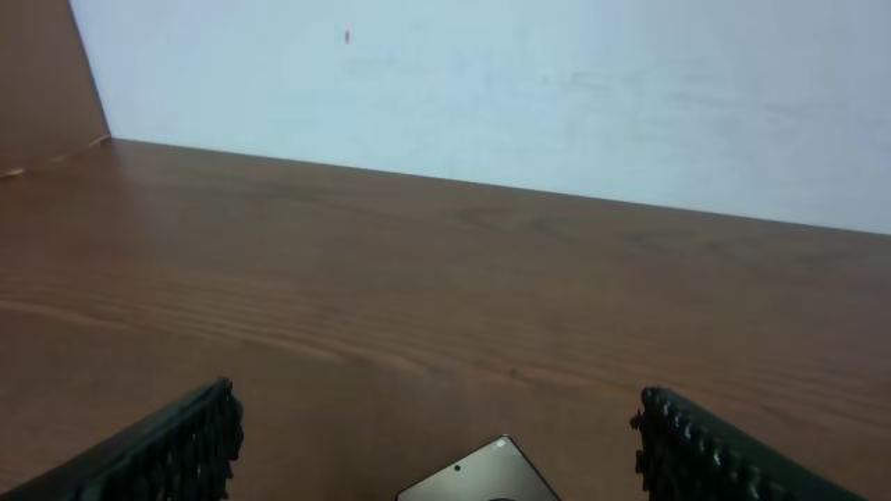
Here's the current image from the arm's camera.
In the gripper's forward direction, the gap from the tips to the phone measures 97 mm.
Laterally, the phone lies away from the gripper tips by 25 mm to the right.
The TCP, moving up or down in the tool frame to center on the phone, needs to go 147 mm down.
